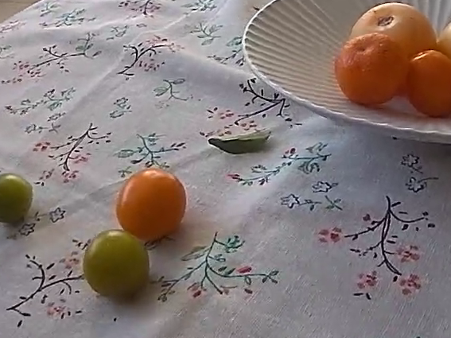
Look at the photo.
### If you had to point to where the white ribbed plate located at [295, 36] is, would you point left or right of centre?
Right

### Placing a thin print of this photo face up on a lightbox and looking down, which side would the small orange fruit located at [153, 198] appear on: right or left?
Left

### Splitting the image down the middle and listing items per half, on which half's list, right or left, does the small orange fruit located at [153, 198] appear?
Left

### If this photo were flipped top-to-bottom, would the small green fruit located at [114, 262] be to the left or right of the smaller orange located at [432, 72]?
Left

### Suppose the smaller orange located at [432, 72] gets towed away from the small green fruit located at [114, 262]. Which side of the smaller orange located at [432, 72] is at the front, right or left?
Right

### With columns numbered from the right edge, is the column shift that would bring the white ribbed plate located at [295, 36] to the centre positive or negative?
Positive

